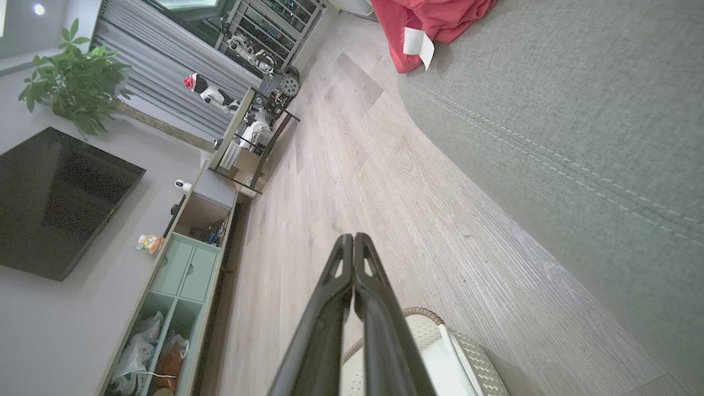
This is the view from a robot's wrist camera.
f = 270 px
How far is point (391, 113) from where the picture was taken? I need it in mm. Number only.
1136

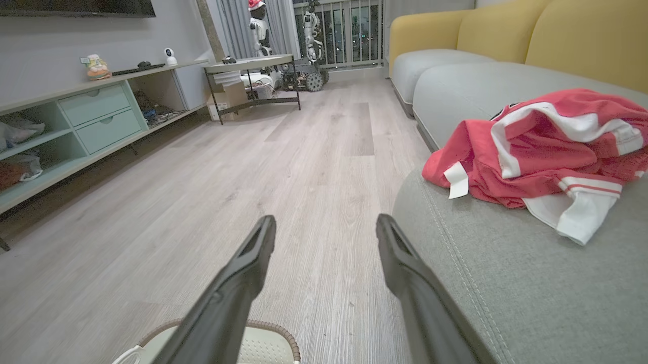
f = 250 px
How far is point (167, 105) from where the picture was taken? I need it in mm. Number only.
2108

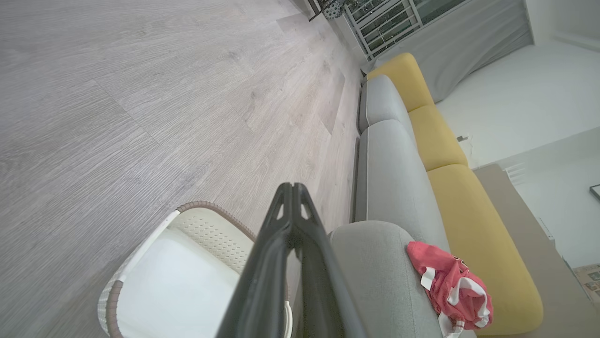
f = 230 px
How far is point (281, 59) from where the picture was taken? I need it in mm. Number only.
1286

